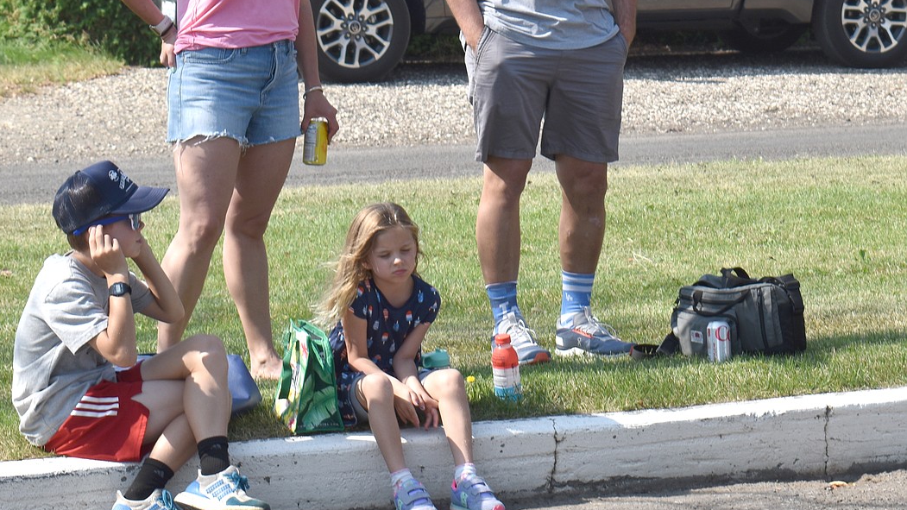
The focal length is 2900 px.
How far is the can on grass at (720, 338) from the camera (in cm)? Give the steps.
Edges: (717, 320), (720, 362)
True size ~ 14.1 cm
Size in pixels = sqrt((720 - 717)**2 + (362 - 320)**2) = 42 px
Distance from the camera = focal length * true size / size in pixels = 2900 * 14.1 / 42 = 973.6 cm
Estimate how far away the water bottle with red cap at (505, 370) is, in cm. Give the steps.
Edges: (502, 333), (509, 400)
True size ~ 20.6 cm
Size in pixels = sqrt((509 - 502)**2 + (400 - 333)**2) = 67 px
Distance from the camera = focal length * true size / size in pixels = 2900 * 20.6 / 67 = 891.6 cm
